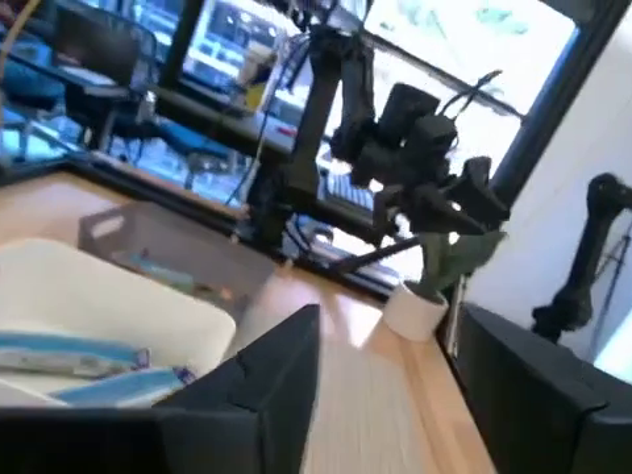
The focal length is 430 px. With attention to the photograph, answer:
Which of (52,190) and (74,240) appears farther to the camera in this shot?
(52,190)

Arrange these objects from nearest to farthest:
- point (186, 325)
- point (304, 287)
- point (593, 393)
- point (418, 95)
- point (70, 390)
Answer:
point (593, 393)
point (70, 390)
point (186, 325)
point (418, 95)
point (304, 287)

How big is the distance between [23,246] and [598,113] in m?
2.91

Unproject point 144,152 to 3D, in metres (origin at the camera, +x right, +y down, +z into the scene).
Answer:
(-0.999, -0.496, 2.563)

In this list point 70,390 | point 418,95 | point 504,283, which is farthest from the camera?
point 504,283

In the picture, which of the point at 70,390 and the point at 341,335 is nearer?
the point at 70,390

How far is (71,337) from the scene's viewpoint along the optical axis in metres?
0.38

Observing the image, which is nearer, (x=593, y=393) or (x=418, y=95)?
(x=593, y=393)

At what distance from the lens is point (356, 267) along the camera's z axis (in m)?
0.84

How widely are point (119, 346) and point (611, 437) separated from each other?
0.41 meters

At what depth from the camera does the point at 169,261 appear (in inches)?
22.64

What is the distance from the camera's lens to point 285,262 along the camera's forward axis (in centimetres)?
80.2

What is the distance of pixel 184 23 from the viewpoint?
1084 mm

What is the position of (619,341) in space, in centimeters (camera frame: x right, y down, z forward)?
(214.9, 74.1, 284.7)

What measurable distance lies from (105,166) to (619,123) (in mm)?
2774

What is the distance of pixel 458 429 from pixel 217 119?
0.88m

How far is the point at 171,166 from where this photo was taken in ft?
8.72

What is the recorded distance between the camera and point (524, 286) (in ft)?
9.45

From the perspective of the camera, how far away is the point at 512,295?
2918mm

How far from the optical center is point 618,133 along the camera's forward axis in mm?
2438

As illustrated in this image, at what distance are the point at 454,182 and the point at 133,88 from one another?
80.95 inches

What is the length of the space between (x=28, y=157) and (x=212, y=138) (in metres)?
0.46

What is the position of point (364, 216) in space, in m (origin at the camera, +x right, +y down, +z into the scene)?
(0.125, -0.052, 1.089)
